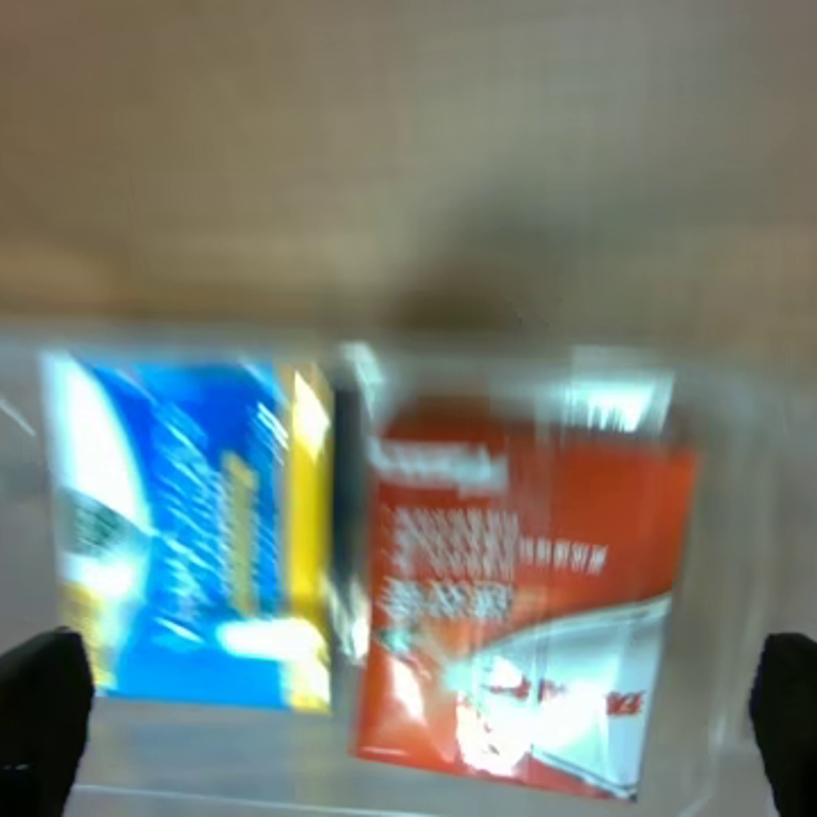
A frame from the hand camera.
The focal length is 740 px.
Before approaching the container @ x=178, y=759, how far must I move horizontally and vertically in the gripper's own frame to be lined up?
Move 8.9 cm to the left and 16.6 cm down.
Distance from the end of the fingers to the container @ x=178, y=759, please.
Looks like 22.6 cm.
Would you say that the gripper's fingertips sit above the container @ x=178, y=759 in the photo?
Yes.
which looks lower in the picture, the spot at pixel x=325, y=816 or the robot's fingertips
The spot at pixel x=325, y=816 is lower in the picture.
